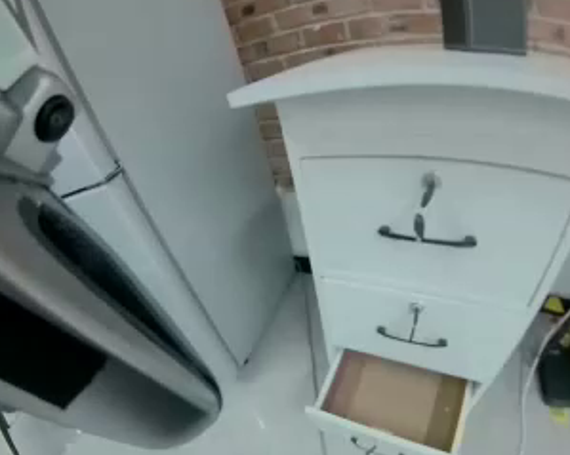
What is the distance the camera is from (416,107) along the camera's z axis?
0.263 m

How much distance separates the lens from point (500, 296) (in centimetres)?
32.5

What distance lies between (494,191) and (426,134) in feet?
0.296

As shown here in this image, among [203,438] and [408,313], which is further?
[203,438]

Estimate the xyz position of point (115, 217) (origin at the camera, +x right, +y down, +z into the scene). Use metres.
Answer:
(-0.295, -0.031, 0.473)

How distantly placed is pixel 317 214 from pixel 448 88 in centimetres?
21.2

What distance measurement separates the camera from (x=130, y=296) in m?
0.099

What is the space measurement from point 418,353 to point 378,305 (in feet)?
0.422

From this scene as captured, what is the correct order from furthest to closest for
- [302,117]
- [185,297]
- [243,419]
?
1. [243,419]
2. [185,297]
3. [302,117]

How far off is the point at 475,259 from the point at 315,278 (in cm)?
23.6

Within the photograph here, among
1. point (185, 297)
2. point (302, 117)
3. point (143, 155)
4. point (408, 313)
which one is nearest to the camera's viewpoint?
point (302, 117)

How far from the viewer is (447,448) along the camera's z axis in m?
0.407

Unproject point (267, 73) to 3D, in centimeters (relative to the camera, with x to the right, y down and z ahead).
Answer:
(-4.3, -44.8, 84.4)

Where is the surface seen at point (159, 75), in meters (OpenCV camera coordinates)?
(-0.231, -0.307, 0.537)

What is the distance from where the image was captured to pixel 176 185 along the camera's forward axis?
1.905 feet

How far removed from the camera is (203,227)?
656 mm

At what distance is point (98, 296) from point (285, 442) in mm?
756

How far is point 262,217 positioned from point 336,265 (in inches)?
19.99

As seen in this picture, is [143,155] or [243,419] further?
[243,419]

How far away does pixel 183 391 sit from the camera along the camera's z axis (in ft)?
0.209

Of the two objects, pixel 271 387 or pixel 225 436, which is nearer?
pixel 225 436

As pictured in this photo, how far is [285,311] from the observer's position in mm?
1001

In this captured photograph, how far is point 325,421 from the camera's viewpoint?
45.4 cm
